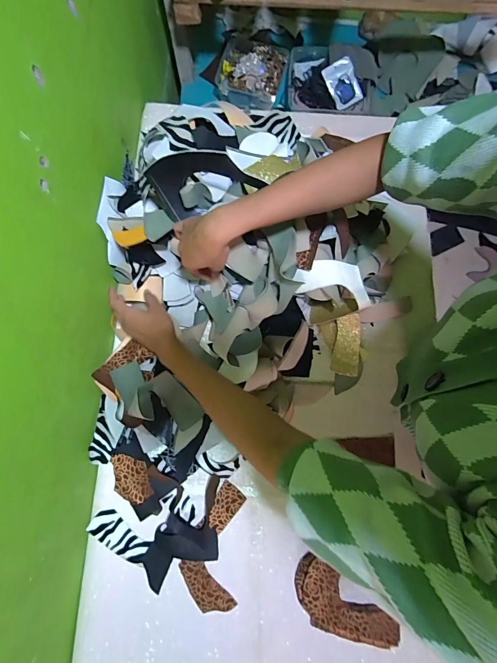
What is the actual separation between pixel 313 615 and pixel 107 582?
326 mm

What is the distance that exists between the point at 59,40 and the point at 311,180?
37.0cm

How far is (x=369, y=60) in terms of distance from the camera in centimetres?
87.2

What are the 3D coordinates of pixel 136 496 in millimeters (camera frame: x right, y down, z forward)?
(-188, 277, 565)

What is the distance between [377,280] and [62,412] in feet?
1.865

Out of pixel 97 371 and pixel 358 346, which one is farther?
pixel 358 346

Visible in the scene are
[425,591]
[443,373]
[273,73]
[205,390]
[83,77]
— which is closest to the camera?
[425,591]

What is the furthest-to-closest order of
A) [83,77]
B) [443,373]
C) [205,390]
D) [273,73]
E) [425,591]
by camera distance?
[273,73] > [83,77] > [205,390] > [443,373] > [425,591]

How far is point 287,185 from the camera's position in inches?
15.99

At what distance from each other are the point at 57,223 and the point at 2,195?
10.2 centimetres

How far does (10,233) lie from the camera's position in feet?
1.143

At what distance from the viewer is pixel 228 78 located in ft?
2.721

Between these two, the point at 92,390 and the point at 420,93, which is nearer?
the point at 92,390

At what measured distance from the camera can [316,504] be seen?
0.283 meters

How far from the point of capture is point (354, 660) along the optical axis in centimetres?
51.7

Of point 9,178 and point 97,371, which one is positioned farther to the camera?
point 97,371

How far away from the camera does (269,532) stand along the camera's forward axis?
1.831ft

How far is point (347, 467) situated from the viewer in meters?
0.292

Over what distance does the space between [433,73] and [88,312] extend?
3.338 feet

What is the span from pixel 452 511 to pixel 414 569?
43 mm

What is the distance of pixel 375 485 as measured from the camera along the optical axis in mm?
263

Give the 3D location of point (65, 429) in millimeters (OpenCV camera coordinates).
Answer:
(-264, 142, 486)

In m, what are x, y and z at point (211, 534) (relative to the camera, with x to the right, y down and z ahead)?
(-0.060, 0.330, 0.549)
